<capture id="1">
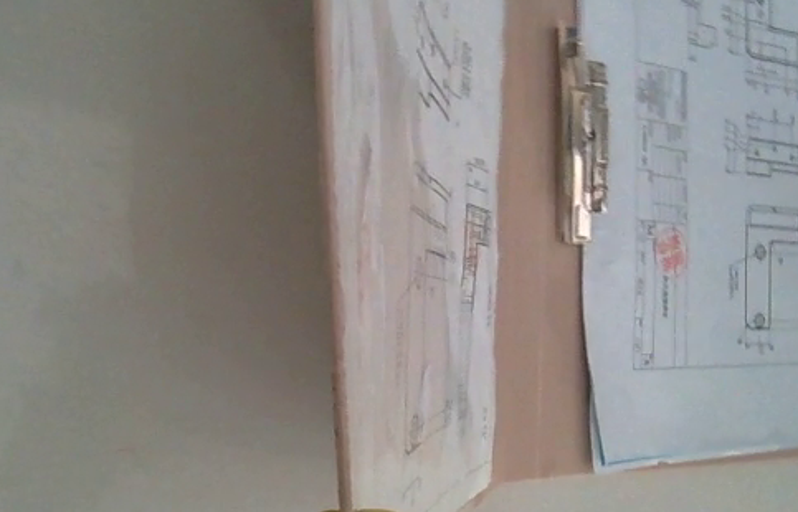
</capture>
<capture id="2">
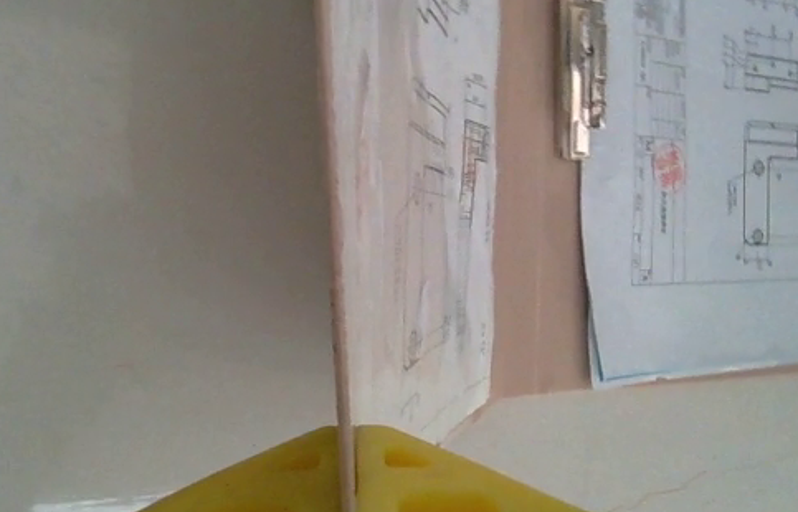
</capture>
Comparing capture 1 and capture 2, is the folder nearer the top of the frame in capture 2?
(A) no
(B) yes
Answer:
B
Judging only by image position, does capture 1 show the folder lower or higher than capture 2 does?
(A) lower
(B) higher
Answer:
A
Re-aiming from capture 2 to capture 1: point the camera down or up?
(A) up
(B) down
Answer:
A
